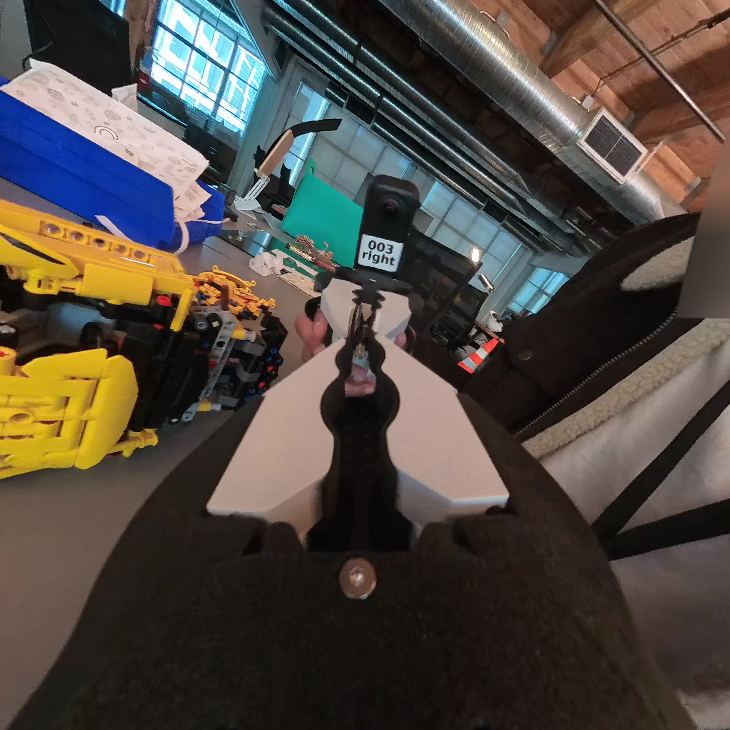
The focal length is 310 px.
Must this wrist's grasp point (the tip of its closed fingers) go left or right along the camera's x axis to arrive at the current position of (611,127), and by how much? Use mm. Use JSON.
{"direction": "right", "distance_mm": 2343}

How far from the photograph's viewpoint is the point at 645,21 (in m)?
2.546

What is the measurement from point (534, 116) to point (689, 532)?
13.376 feet

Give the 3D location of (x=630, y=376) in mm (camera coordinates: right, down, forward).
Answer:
(222, 10, 256)

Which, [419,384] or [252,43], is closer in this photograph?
[419,384]

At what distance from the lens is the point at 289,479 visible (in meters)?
0.070

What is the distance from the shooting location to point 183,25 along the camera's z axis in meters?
4.775

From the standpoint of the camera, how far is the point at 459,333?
3696 millimetres

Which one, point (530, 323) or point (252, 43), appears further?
point (252, 43)

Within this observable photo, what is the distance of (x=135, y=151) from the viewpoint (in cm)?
49.5

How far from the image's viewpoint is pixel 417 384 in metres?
0.099

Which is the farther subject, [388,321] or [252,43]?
[252,43]

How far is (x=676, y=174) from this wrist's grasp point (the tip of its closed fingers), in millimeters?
5538

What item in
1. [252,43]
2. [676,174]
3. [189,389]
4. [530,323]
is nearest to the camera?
[189,389]

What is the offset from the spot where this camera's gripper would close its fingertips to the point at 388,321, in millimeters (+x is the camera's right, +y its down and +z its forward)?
(15, -13, 36)

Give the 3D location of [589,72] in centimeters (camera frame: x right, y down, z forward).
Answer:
(236.6, -308.0, 322.8)

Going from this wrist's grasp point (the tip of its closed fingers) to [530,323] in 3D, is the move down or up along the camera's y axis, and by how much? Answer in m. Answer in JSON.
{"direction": "up", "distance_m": 0.034}

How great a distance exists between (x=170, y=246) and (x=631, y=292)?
1.980 ft

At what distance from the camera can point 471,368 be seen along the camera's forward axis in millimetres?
2302

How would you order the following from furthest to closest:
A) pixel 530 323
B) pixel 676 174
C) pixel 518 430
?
pixel 676 174 > pixel 530 323 > pixel 518 430

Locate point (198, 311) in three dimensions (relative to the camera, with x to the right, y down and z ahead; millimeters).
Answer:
(-102, -33, 187)

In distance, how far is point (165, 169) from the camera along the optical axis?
1.680ft

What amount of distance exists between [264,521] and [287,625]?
0.068ft

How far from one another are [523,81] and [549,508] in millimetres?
4070

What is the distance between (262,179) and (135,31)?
3.336 metres

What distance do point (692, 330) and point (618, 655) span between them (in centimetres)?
29.1

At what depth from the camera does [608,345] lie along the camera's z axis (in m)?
0.290
